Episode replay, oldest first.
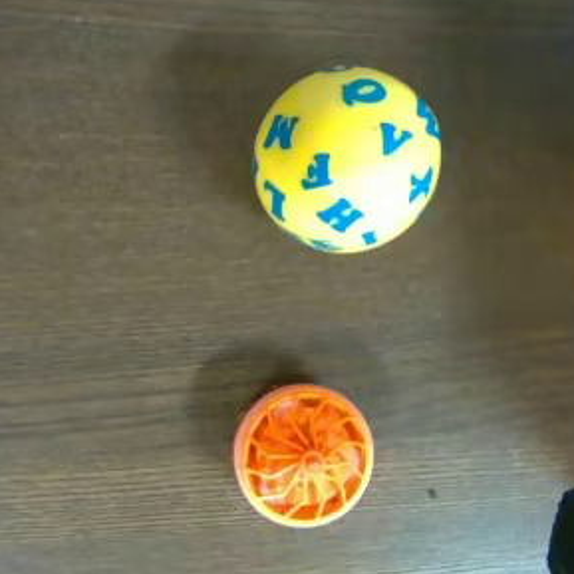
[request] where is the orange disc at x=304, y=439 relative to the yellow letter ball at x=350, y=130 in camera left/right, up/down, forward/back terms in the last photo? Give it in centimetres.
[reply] left by 1.2, down by 10.4 and forward by 2.9
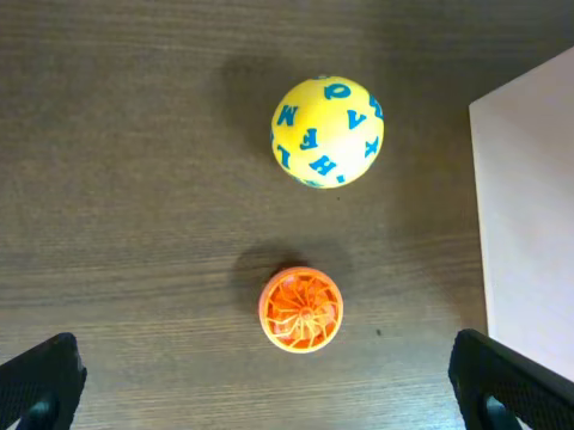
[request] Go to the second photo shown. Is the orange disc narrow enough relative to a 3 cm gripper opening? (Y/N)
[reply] N.
